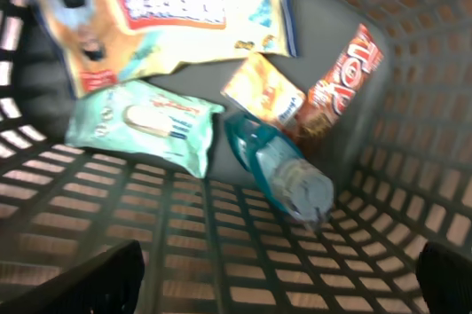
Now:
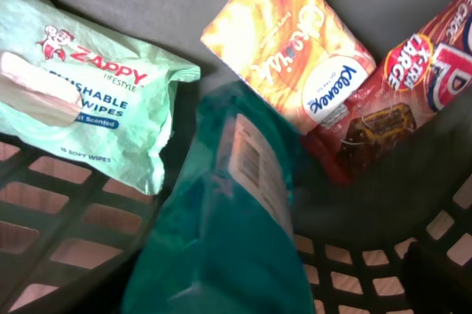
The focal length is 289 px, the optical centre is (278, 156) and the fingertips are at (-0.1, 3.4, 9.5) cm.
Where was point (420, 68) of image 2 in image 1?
[326, 96]
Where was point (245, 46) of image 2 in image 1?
[247, 92]
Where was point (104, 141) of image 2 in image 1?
[180, 146]
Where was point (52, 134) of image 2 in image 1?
[158, 142]
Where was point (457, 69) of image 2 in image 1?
[342, 94]
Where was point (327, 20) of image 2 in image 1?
[281, 79]
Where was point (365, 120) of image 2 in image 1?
[306, 123]
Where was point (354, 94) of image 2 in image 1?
[299, 111]
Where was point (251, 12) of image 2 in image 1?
[248, 77]
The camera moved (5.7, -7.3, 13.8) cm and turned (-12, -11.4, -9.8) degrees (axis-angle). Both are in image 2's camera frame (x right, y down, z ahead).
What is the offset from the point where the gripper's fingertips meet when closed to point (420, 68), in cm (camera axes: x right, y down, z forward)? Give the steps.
Match in image 1: (326, 96)
Lens distortion: small
Without the rotation = (326, 96) rotated by (12, 11.4, 9.8) degrees = (410, 39)
Disparity in y = 39 − 68 = -29 px
Pixels from centre = 39 − 156 = -117 px
Depth = (focal length × move down − pixels from centre × move ahead) ÷ disparity = (289 × (-7.3) − (-117) × 13.8) ÷ (-29) = (-2109.7 − (-1614.6)) ÷ (-29) = -495.1 ÷ (-29) = 17.1 cm
Right of the camera = (x − centre x) × depth ÷ focal length = (420 − 278) × 17.1 ÷ 289 = 8.4 cm
Down from the camera = (y − centre y) × depth ÷ focal length = (68 − 156) × 17.1 ÷ 289 = -5.2 cm
Offset = (right, down, depth) − fingertips = (8.4, -5.2, 17.1) − (-0.1, 3.4, 9.5) = (8.5, -8.6, 7.6) cm
Between the fingers? no
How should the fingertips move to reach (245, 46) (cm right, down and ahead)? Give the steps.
Match in image 1: (247, 92)
Lens distortion: small
Without the rotation = (247, 92) rotated by (12, 11.4, 9.8) degrees = (322, 25)
Disparity in x = 322 − 245 = 77 px
Pixels from centre = 322 − 278 = 44 px
Depth = (focal length × move right − pixels from centre × move ahead) ÷ disparity = (289 × 5.7 − 44 × 13.8) ÷ 77 = (1647.3 − 607.2) ÷ 77 = 1040.1 ÷ 77 = 13.5 cm
Right of the camera = (x − centre x) × depth ÷ focal length = (245 − 278) × 13.5 ÷ 289 = -1.5 cm
Down from the camera = (y − centre y) × depth ÷ focal length = (46 − 156) × 13.5 ÷ 289 = -5.1 cm
Offset = (right, down, depth) − fingertips = (-1.5, -5.1, 13.5) − (-0.1, 3.4, 9.5) = (-1.4, -8.5, 4.0) cm
Between the fingers? no
